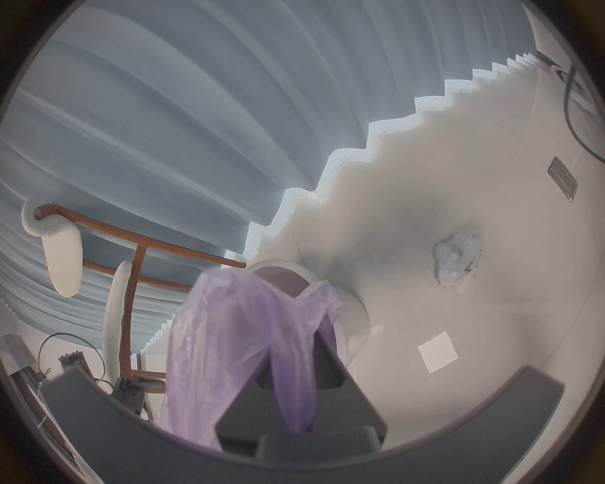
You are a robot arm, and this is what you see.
depth at pixel [281, 109] (millimetres): 353
depth at pixel [287, 149] (millimetres): 405
depth at pixel [338, 155] (millimetres): 561
depth at pixel [429, 125] (millimetres): 381
